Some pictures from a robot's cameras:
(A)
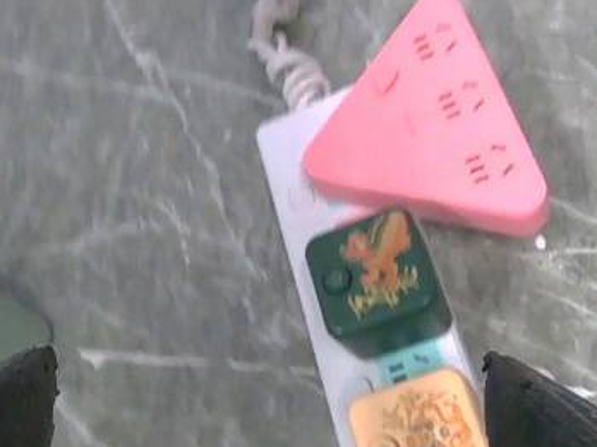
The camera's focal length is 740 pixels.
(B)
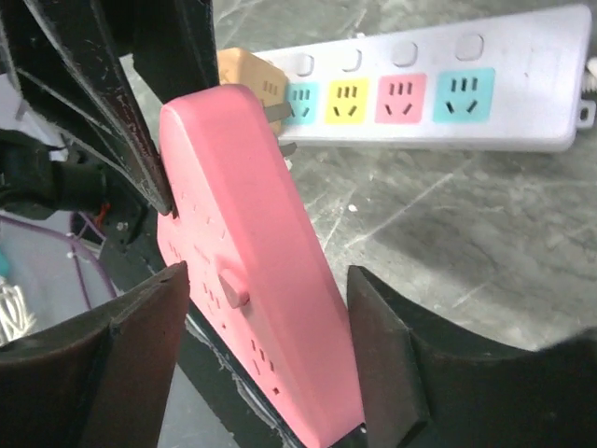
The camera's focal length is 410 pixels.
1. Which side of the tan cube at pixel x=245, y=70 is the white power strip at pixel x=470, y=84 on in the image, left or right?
right
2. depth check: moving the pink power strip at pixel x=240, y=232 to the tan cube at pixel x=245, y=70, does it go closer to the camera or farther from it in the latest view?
farther
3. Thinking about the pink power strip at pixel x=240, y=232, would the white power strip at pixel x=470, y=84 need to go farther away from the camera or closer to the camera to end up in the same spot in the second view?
closer
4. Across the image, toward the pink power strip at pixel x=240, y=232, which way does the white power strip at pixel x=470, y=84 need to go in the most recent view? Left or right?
left
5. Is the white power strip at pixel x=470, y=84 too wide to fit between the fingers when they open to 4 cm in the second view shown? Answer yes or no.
Yes.
